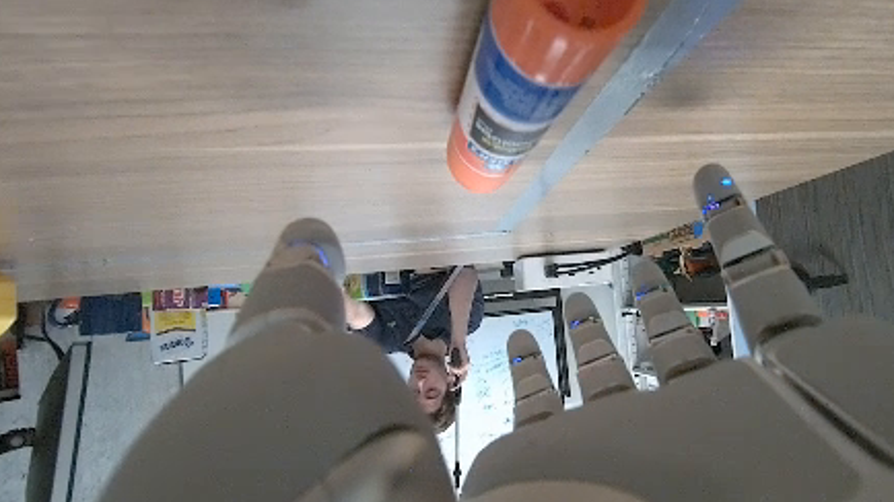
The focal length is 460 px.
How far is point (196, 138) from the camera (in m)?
0.169
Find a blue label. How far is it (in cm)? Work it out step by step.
Pixel: (528, 101)
Endpoints: (478, 54), (557, 112)
Size in the image = sqrt((557 - 478)^2 + (112 - 54)^2) = 98 px
True size: about 2.2 cm
Depth = focal length * true size / size in the image = 460 * 2.2 / 98 = 10.3 cm
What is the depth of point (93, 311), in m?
0.738
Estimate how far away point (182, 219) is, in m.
0.279
